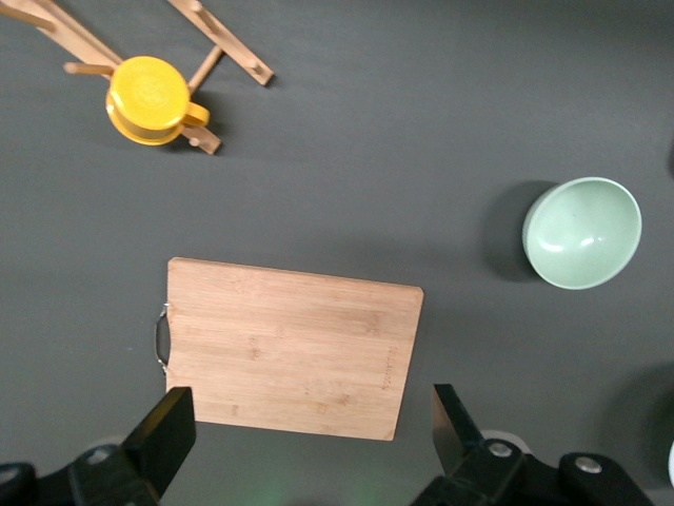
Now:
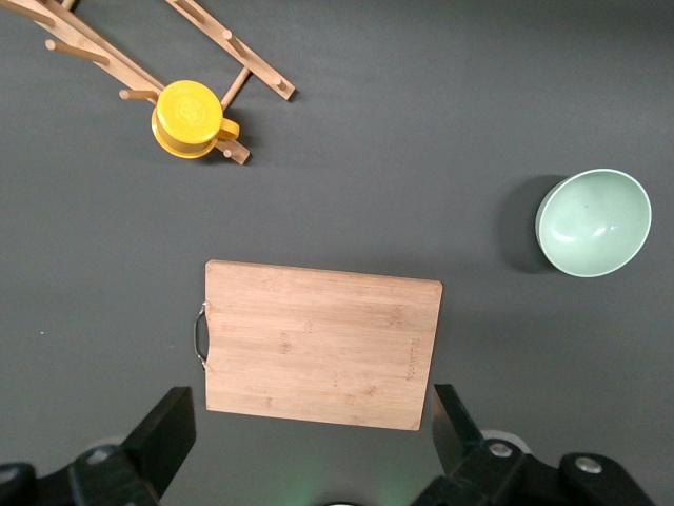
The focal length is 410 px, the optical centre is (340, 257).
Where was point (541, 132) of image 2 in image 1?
[533, 135]
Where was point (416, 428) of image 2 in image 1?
[390, 438]
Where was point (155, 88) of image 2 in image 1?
[111, 62]
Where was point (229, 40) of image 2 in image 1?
[198, 13]
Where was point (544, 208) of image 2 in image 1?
[533, 215]
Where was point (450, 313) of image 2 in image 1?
[429, 321]
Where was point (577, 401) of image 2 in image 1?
[553, 411]
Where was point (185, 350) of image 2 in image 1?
[145, 353]
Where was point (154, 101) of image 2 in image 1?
[109, 78]
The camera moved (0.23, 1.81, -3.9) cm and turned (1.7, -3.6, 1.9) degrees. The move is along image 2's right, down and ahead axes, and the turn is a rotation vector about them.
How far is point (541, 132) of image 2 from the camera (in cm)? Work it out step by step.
In image 1: (533, 135)
Lens distortion: small
Corrected for the turn = (533, 135) rotated by (-1.7, 3.6, -1.9) degrees = (559, 138)
Parallax in x = 559 - 541 = 18 px
Pixels from centre = 559 - 340 = 219 px
Depth = (focal length * move right - pixels from centre * move ahead) / parallax = (410 * 0.23 - 219 * (-3.9)) / 18 = (94.3 - (-854.1)) / 18 = 948.4 / 18 = 52.7 cm
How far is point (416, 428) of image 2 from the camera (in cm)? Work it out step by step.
In image 1: (390, 438)
Lens distortion: small
Corrected for the turn = (390, 438) rotated by (-1.7, 3.6, -1.9) degrees = (424, 452)
Parallax in y = 452 - 428 = 24 px
Pixels from centre = 452 - 257 = 195 px
Depth = (focal length * move down - pixels from centre * move ahead) / parallax = (410 * 1.81 - 195 * (-3.9)) / 24 = (742.1 - (-760.5)) / 24 = 1502.6 / 24 = 62.6 cm
